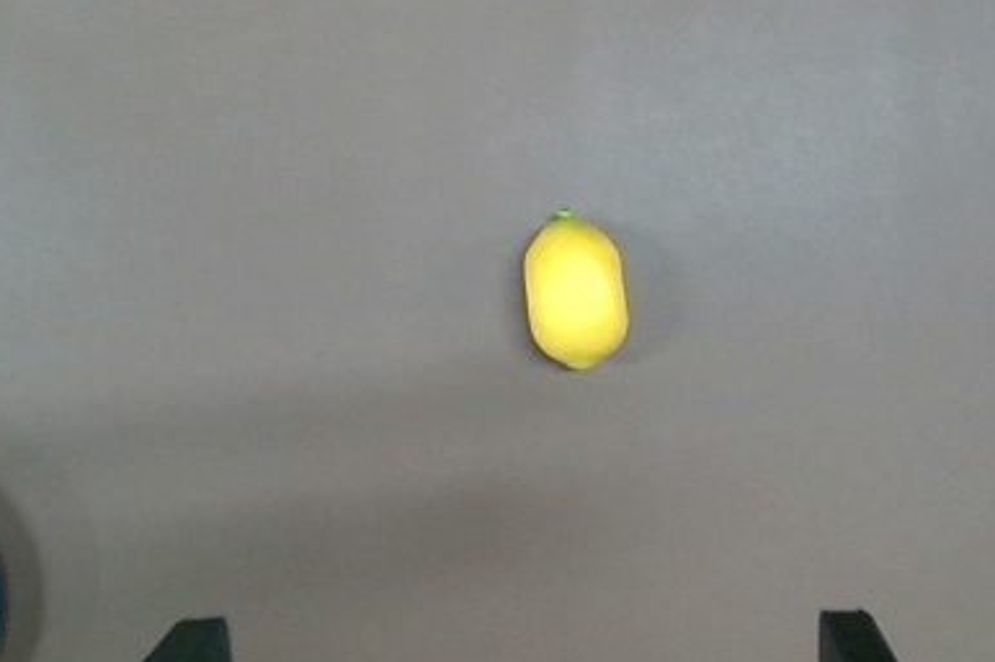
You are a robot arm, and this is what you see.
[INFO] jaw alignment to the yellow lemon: right by 0.3 cm; up by 1.4 cm
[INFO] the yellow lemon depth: 56.7 cm
